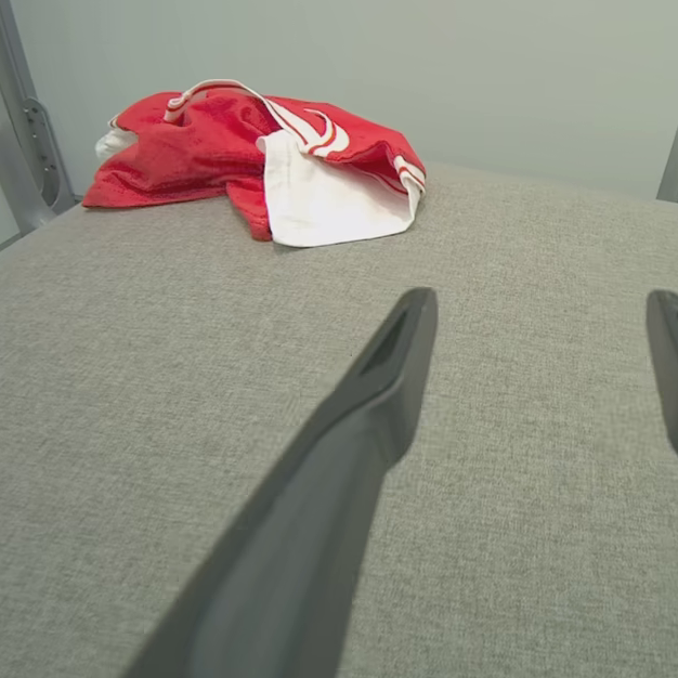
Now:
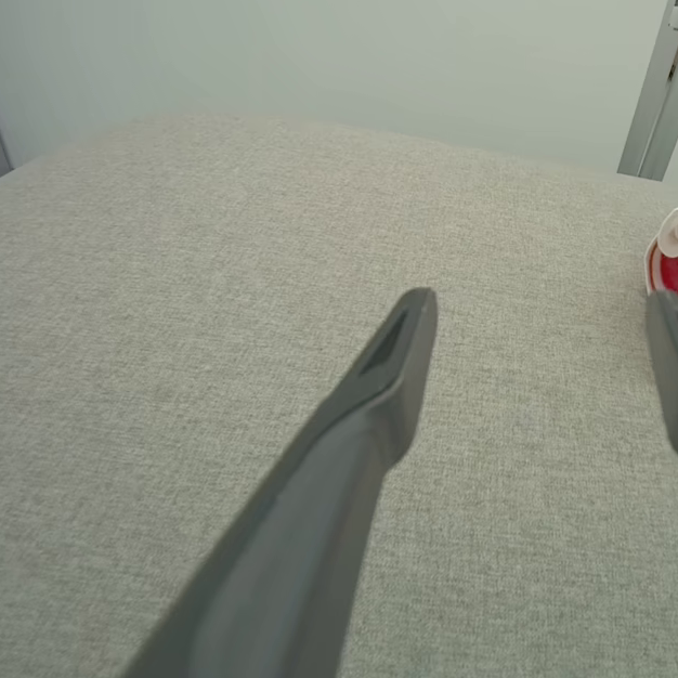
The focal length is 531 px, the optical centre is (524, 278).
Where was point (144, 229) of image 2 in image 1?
[194, 271]
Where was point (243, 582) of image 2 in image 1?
on the gripper
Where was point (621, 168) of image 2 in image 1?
[660, 195]
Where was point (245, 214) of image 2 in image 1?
[291, 255]
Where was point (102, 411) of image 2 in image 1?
[152, 464]
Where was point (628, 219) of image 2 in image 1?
[674, 252]
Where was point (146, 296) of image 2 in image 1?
[196, 342]
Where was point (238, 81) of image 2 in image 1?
hidden
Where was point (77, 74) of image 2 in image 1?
hidden
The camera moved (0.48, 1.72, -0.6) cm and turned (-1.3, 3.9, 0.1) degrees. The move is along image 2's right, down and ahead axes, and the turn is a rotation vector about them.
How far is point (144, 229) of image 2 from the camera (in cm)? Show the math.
In image 1: (194, 271)
Lens distortion: small
Without the rotation = (194, 271) rotated by (1.3, -3.9, -0.1) degrees = (141, 259)
Disparity in y = 259 − 229 = 30 px
Pixels from centre = 259 − 278 = -19 px
Depth = (focal length × move down − pixels from centre × move ahead) ÷ disparity = (531 × 1.72 − (-19) × (-0.6)) ÷ 30 = (913.32 − 11.4) ÷ 30 = 901.92 ÷ 30 = 30.1 cm
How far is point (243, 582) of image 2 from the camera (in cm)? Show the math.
In image 1: it moves with the camera, so can't triangulate
Depth ≈ 5.6 cm
